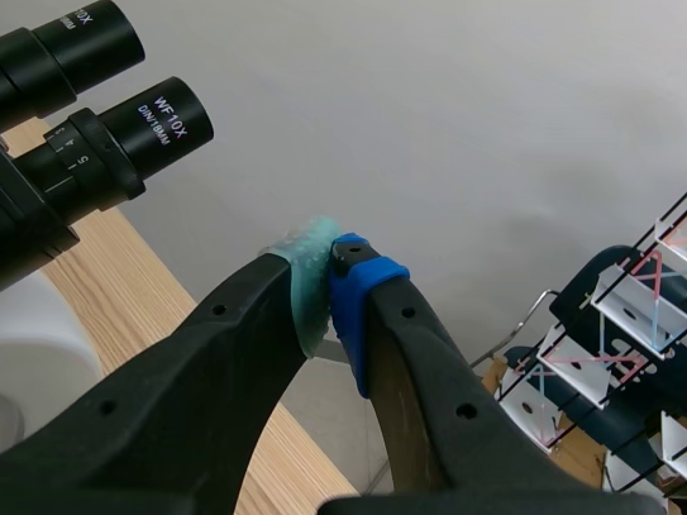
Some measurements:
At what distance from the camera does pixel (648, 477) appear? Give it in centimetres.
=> About 102.3 cm
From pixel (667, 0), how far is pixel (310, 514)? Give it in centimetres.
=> About 103.9 cm
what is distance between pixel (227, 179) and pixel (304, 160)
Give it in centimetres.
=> About 18.3 cm
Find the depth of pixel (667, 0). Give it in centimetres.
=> About 86.4 cm
